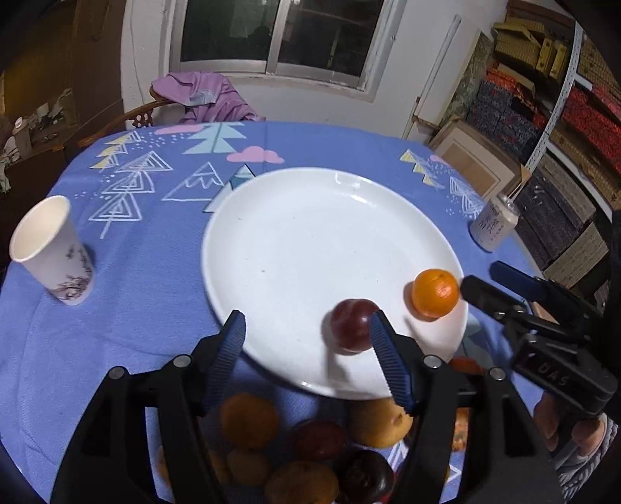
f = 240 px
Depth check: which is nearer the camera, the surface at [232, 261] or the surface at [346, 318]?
The surface at [346, 318].
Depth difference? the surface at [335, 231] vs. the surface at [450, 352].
Around 10.4 centimeters.
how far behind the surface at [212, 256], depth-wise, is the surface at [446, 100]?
Around 90.5 centimeters.
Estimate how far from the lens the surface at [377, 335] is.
Around 10.3 centimeters.
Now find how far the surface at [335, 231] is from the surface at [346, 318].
Around 12.8 centimeters.
